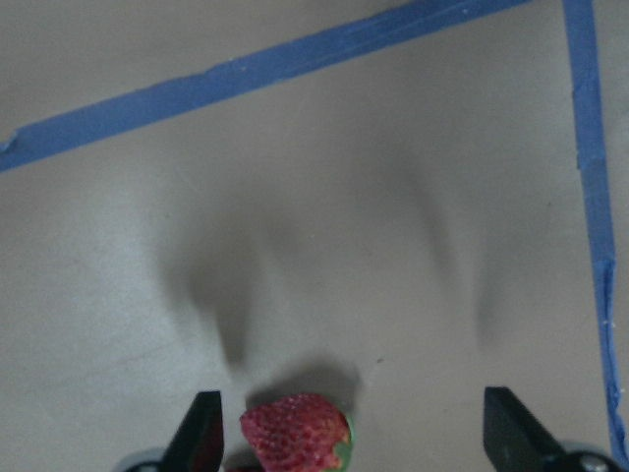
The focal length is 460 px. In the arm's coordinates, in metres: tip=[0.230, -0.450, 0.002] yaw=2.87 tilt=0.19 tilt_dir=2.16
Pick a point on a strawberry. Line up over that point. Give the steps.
Strawberry: at (298, 433)
Going straight down, the gripper lands at: (344, 384)
Gap right in the image: about -0.020 m
Gap up in the image: about -0.003 m
Image right, in the arm's axes = (cos(yaw), sin(yaw)) = (cos(2.87), sin(2.87)) = (-0.963, 0.268)
Image up, in the arm's axes = (-sin(yaw), cos(yaw)) = (-0.268, -0.963)
Move = gap right * image right + gap up * image up = -0.020 * (-0.963, 0.268) + (-0.003) * (-0.268, -0.963) = (0.020, -0.002) m
Goal = tip + move = (0.230, -0.450) + (0.020, -0.002) = (0.250, -0.452) m
Length of the move = sqrt(0.020^2 + (-0.002)^2) = 0.02010 m
Already lined up (within 0.02 m)? 0.02010 >= 0.02, so no
